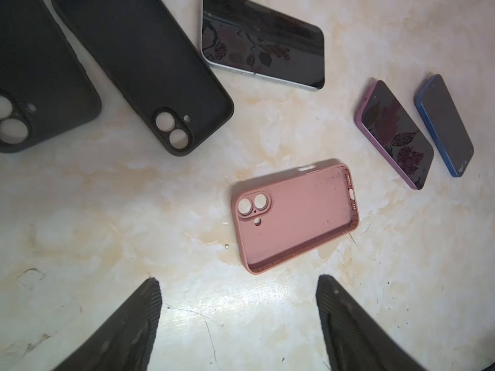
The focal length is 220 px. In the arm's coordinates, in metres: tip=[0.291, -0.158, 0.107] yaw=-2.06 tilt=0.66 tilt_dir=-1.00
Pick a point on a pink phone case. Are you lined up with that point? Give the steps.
Pink phone case: pixel (309, 213)
Where the gripper would land if it went straight down: (193, 241)
Error right in the image ≈ 0.127 m
Error up in the image ≈ 0.019 m
Image right, in the arm's axes = (cos(yaw), sin(yaw)) = (cos(-2.06), sin(-2.06)) = (-0.470, -0.883)
Image up, in the arm's axes = (-sin(yaw), cos(yaw)) = (0.883, -0.470)
Move = error right × image right + error up × image up = 0.127 × (-0.470, -0.883) + 0.019 × (0.883, -0.470) = (-0.043, -0.121) m
Target = tip + move = (0.291, -0.158) + (-0.043, -0.121) = (0.248, -0.279) m
Length of the move = √((-0.043)² + (-0.121)²) = 0.128 m
Lined up (within 0.02 m)? 0.128 ≥ 0.02, so no
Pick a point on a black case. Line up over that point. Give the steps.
Black case: pixel (118, 18)
Where the gripper would land if it went straight down: (193, 241)
Error right in the image ≈ -0.064 m
Error up in the image ≈ 0.174 m
Image right, in the arm's axes = (cos(yaw), sin(yaw)) = (cos(-2.06), sin(-2.06)) = (-0.470, -0.883)
Image up, in the arm's axes = (-sin(yaw), cos(yaw)) = (0.883, -0.470)
Move = error right × image right + error up × image up = -0.064 × (-0.470, -0.883) + 0.174 × (0.883, -0.470) = (0.184, -0.025) m
Target = tip + move = (0.291, -0.158) + (0.184, -0.025) = (0.475, -0.183) m
Length of the move = √(0.184² + (-0.025)²) = 0.186 m
Lined up before moving (within 0.02 m)? 0.186 ≥ 0.02, so no
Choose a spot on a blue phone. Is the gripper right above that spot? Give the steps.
Blue phone: pixel (434, 103)
Where the gripper would land if it went straight down: (193, 241)
Error right in the image ≈ 0.355 m
Error up in the image ≈ 0.163 m
Image right, in the arm's axes = (cos(yaw), sin(yaw)) = (cos(-2.06), sin(-2.06)) = (-0.470, -0.883)
Image up, in the arm's axes = (-sin(yaw), cos(yaw)) = (0.883, -0.470)
Move = error right × image right + error up × image up = 0.355 × (-0.470, -0.883) + 0.163 × (0.883, -0.470) = (-0.023, -0.390) m
Target = tip + move = (0.291, -0.158) + (-0.023, -0.390) = (0.268, -0.548) m
Length of the move = √((-0.023)² + (-0.390)²) = 0.391 m
Lined up (within 0.02 m)? 0.391 ≥ 0.02, so no
